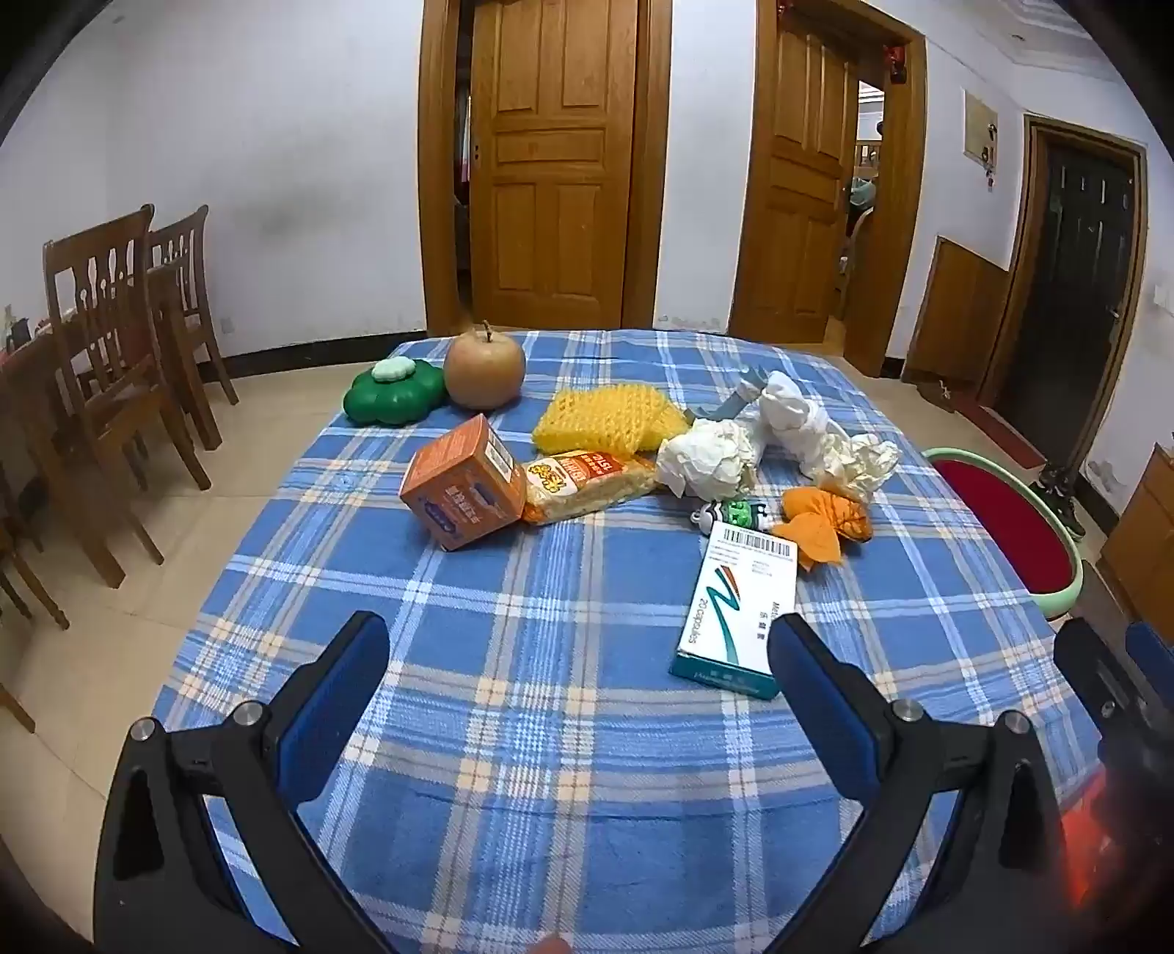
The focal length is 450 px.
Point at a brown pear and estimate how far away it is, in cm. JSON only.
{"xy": [485, 371], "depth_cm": 33.2}
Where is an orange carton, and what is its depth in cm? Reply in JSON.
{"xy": [463, 485], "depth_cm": 21.1}
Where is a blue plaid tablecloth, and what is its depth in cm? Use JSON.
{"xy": [558, 734], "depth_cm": 15.7}
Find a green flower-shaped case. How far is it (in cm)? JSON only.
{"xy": [397, 393], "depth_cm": 33.5}
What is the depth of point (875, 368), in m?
2.029
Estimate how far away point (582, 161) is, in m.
1.628
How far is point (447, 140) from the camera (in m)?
1.382
